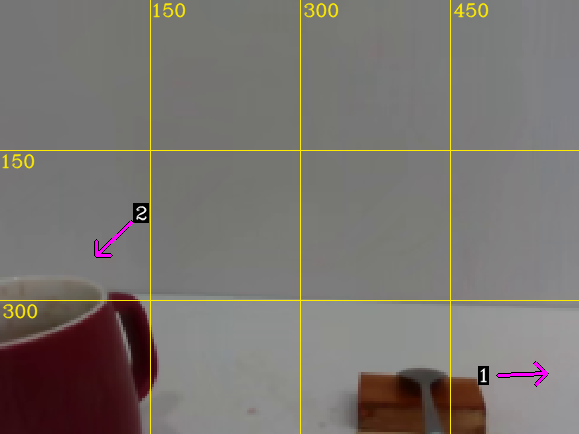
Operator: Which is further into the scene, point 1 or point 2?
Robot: I think point 2.
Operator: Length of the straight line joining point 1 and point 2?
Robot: approx 0.358 meters
